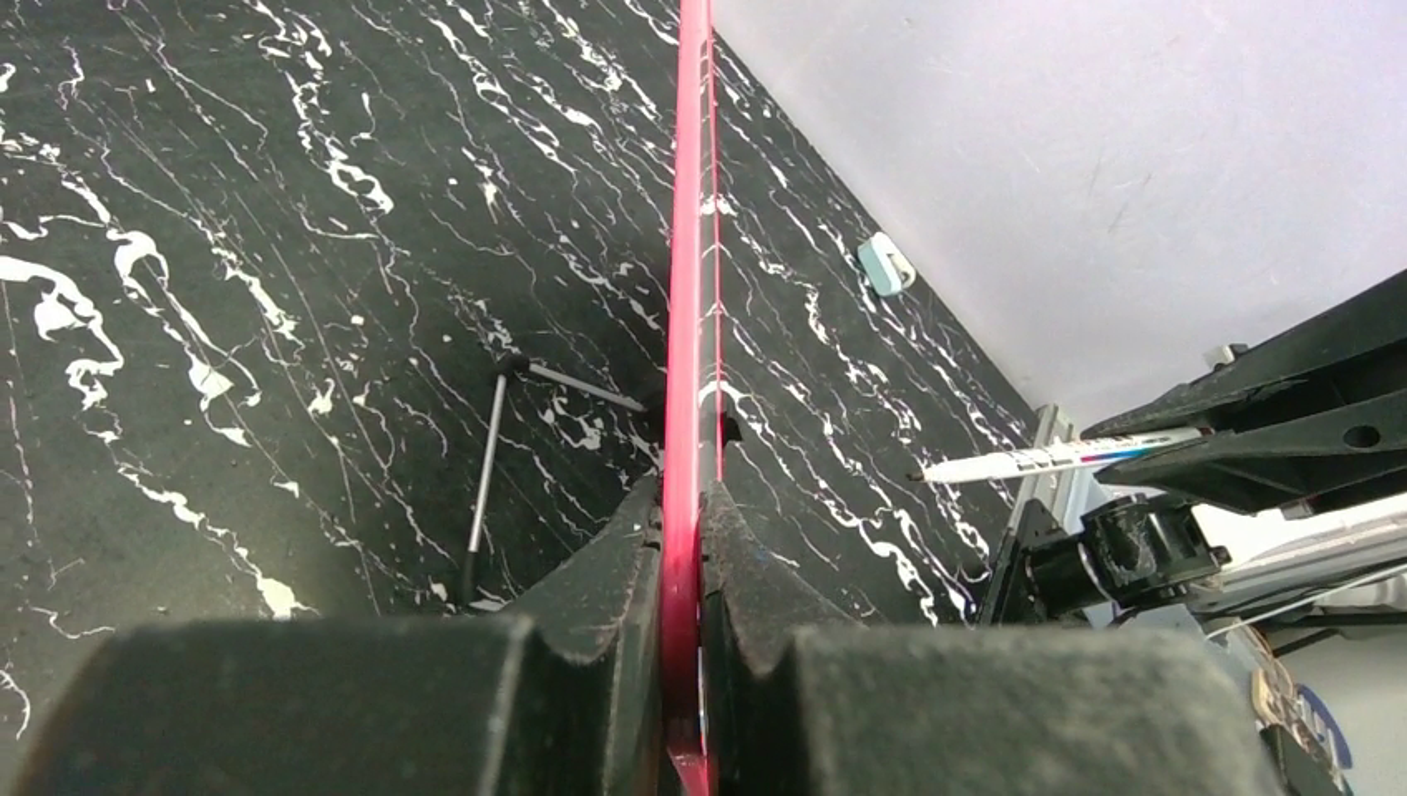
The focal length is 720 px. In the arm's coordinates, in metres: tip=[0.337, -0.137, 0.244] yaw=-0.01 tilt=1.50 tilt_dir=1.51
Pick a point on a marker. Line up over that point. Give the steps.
Marker: at (1062, 456)
Spot straight below the gripper: (370, 696)
Gap right in the image ~ 0.177 m
Gap up in the image ~ 0.068 m
Image right, in the arm's axes = (cos(yaw), sin(yaw)) = (cos(-0.01), sin(-0.01)) = (1.000, -0.010)
Image up, in the arm's axes = (-sin(yaw), cos(yaw)) = (0.010, 1.000)
Move = gap right * image right + gap up * image up = 0.177 * (1.000, -0.010) + 0.068 * (0.010, 1.000) = (0.178, 0.066) m
Goal = tip + move = (0.337, -0.137) + (0.178, 0.066) = (0.515, -0.071) m
Length of the move = sqrt(0.178**2 + 0.066**2) = 0.190 m
Lined up to begin with (within 0.02 m)? 0.190 >= 0.02, so no
